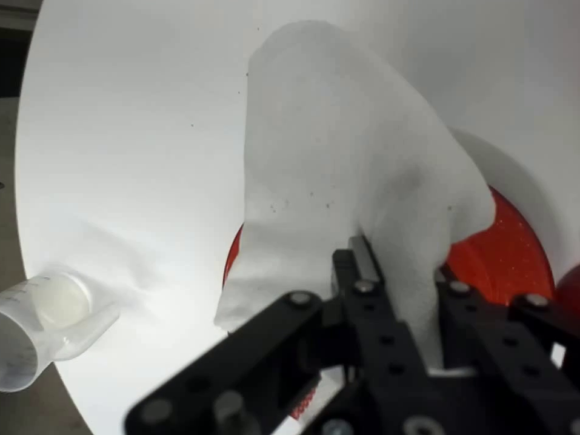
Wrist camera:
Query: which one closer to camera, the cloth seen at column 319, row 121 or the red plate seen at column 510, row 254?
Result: the cloth
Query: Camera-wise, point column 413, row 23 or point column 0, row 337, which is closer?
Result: point column 413, row 23
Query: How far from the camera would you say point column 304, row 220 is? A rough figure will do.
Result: 7 inches
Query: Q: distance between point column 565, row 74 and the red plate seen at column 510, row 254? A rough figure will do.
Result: 5 inches
